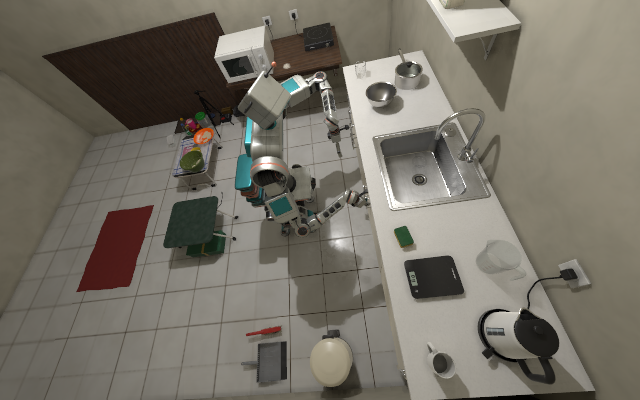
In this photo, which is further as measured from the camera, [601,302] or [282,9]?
[282,9]

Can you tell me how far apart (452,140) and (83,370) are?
3.374 metres

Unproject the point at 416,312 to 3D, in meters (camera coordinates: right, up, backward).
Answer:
(0.416, -0.484, -1.033)

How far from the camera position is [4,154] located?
8.599 feet

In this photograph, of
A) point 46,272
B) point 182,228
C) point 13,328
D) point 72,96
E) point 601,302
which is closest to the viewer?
point 601,302

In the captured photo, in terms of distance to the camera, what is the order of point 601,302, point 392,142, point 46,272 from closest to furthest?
point 601,302 → point 392,142 → point 46,272

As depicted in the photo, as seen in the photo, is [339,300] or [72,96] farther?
[72,96]

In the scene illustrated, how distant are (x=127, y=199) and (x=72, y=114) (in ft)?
5.220

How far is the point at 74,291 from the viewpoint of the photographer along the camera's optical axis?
241.4cm

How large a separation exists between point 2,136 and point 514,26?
179.14 inches

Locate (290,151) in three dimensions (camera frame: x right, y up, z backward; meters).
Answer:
(-0.346, 0.569, -2.813)

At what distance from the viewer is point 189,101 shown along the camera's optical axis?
126.19 inches

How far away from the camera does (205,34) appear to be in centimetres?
253.0

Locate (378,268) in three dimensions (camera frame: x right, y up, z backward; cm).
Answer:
(49.3, -57.7, -202.0)

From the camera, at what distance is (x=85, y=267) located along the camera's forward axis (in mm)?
2523

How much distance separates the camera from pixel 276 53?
2.486m

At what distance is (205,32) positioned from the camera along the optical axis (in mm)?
2514

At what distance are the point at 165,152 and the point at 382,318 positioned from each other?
3249 millimetres

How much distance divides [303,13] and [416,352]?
9.740ft

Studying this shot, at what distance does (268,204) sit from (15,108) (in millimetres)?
3708

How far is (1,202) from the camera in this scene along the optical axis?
2.543 metres

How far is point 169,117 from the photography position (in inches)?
133.94

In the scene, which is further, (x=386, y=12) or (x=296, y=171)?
(x=386, y=12)
